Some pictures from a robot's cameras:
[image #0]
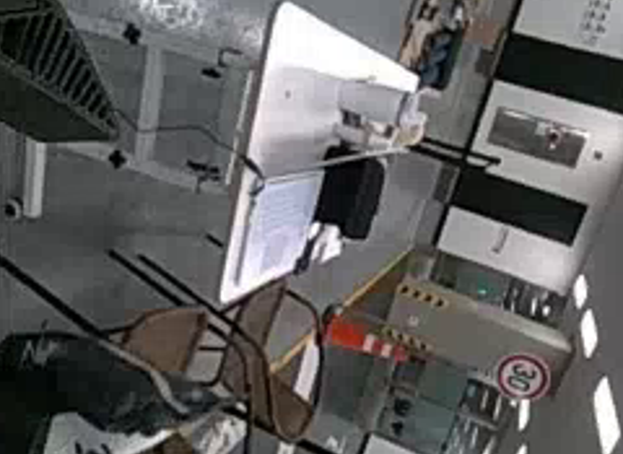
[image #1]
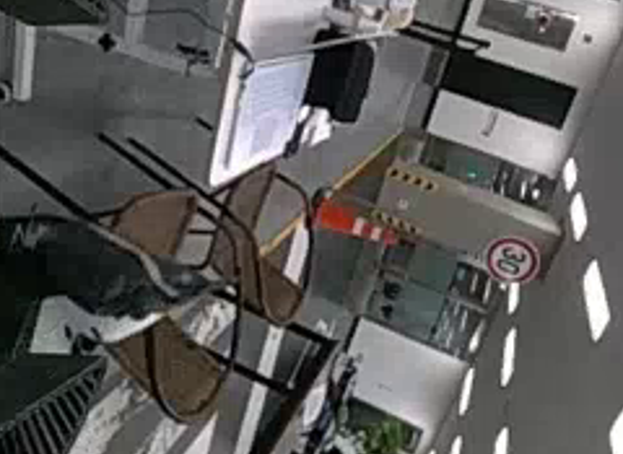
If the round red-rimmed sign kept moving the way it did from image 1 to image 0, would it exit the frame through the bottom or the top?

the bottom

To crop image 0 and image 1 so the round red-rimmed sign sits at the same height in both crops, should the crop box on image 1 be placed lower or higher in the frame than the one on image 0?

higher

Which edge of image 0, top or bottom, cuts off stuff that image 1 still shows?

bottom

